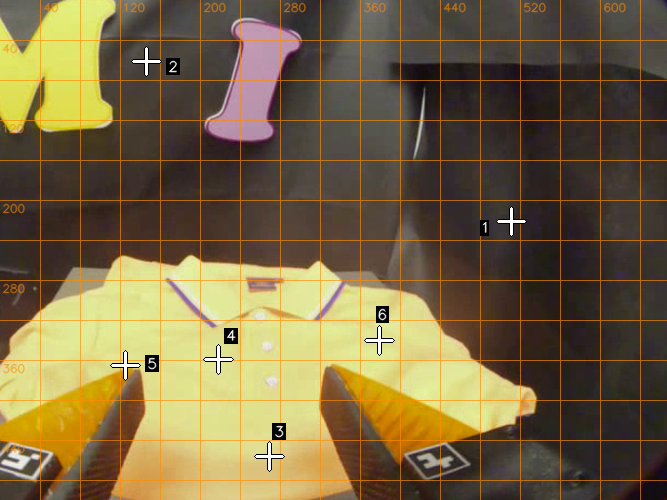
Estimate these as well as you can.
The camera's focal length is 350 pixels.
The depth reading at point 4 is 237 mm.
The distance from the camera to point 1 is 529 mm.
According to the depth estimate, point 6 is 283 mm from the camera.
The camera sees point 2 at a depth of 475 mm.
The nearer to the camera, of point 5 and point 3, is point 3.
